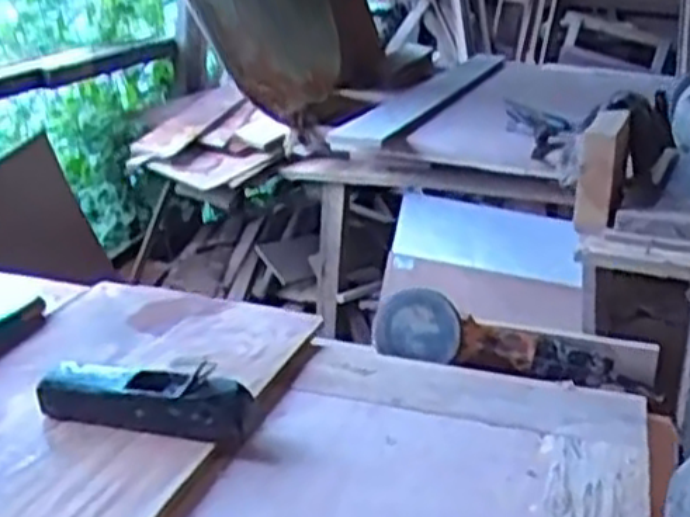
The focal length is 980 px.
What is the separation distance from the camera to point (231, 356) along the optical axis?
3.580 ft

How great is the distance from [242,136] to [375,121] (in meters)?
0.482

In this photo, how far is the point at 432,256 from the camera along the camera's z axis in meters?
2.810

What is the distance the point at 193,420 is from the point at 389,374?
276mm

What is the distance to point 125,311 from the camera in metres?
1.207

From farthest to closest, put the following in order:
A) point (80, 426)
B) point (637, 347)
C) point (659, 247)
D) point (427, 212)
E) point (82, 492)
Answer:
point (427, 212) > point (659, 247) > point (637, 347) > point (80, 426) > point (82, 492)

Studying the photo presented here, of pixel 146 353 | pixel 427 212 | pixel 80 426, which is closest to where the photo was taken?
pixel 80 426

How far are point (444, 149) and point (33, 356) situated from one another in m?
1.724

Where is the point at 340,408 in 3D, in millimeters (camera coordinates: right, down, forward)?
(-4, 156, 1021)

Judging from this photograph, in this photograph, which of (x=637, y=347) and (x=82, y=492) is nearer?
(x=82, y=492)

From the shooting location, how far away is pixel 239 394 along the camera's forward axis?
3.059ft

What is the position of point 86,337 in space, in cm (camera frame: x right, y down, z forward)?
(-29.7, 9.1, 112.6)

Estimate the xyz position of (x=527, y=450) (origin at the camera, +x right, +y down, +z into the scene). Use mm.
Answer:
(180, 189, 969)

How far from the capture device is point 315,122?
9.261ft

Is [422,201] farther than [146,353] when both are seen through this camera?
Yes

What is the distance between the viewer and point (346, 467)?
91.3 cm

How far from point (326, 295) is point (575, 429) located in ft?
5.913

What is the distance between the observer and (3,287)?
1270 millimetres

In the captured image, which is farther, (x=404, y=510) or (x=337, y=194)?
(x=337, y=194)

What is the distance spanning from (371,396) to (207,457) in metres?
0.226

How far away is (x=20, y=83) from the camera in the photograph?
2655 mm

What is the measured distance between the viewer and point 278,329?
45.93 inches

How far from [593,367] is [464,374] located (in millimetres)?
220
